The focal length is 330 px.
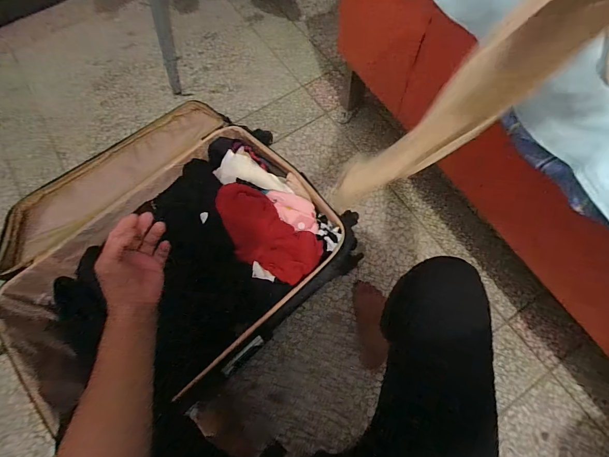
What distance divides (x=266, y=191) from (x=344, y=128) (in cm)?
48.0

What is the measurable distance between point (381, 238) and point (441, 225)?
185 mm

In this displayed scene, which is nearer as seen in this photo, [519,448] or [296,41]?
[519,448]

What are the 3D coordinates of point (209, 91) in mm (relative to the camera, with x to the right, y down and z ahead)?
(-348, -502, 1207)

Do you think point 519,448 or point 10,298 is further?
point 519,448

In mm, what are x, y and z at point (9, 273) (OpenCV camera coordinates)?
(-576, 89, 641)

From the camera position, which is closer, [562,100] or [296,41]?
[562,100]

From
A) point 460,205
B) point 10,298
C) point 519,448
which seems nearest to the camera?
point 10,298

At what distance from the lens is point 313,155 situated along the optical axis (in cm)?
106.9

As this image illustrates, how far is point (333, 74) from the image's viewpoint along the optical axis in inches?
46.96

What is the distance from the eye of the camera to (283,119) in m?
1.152

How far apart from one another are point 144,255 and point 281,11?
1.345 metres

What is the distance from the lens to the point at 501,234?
2.467ft

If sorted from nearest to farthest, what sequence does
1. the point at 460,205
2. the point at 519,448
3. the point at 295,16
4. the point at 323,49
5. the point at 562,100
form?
the point at 562,100, the point at 519,448, the point at 460,205, the point at 323,49, the point at 295,16

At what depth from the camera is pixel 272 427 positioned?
31.66 inches

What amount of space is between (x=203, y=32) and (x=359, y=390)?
4.616 feet

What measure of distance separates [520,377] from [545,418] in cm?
9.6

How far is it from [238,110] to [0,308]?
34.06 inches

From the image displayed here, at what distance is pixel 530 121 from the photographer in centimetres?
46.7

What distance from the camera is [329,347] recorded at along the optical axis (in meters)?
0.885

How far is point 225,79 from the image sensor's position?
1.246 m

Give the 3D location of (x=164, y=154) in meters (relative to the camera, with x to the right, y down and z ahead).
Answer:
(-0.516, -0.272, 1.209)

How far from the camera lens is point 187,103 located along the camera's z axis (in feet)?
3.827
